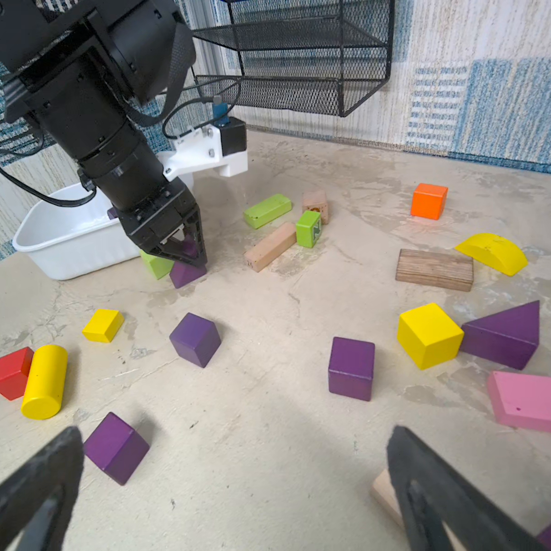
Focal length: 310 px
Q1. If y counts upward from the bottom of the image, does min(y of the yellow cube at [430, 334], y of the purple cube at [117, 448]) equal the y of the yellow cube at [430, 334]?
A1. no

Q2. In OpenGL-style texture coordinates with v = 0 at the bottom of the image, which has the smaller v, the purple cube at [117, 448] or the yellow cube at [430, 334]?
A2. the purple cube

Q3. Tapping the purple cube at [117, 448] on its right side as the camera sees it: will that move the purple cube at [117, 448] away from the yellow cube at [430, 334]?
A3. yes

